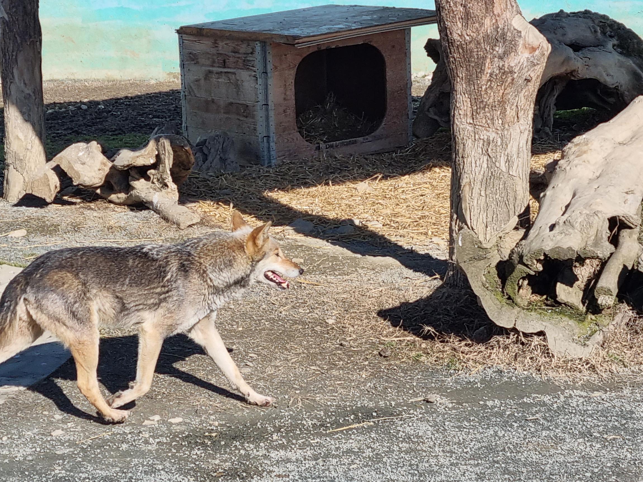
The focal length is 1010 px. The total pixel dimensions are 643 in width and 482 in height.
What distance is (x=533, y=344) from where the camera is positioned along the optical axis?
5.92 metres

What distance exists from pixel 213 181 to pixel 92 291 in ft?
20.1

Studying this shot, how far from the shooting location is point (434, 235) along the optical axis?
9080 millimetres

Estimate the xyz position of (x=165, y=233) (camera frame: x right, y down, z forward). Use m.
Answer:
(-1.43, -0.07, 9.19)

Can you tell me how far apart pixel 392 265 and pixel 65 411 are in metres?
3.50

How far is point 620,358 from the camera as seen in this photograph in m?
5.98

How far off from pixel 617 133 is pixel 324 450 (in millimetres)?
3731

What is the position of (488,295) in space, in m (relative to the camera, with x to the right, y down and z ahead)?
(0.97, 0.32, 5.91)

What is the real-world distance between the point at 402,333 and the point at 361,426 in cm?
150

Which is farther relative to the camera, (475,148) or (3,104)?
(3,104)

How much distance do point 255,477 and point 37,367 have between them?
80.5 inches

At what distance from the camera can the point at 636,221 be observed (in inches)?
236

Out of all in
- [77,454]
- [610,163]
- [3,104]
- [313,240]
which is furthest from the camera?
[3,104]

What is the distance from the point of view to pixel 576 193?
642 centimetres

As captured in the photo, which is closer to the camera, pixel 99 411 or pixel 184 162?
pixel 99 411

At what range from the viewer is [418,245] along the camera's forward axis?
8.79 metres

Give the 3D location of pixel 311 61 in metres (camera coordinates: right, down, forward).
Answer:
(-0.14, -2.52, 14.21)

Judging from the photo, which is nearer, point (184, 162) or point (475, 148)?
point (475, 148)

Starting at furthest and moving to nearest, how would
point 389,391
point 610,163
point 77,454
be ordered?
point 610,163 → point 389,391 → point 77,454

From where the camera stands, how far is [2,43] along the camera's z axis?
33.2 ft

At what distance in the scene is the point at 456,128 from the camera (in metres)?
6.92

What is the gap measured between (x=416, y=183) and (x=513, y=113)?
4.29 metres

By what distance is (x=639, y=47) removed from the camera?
501 inches
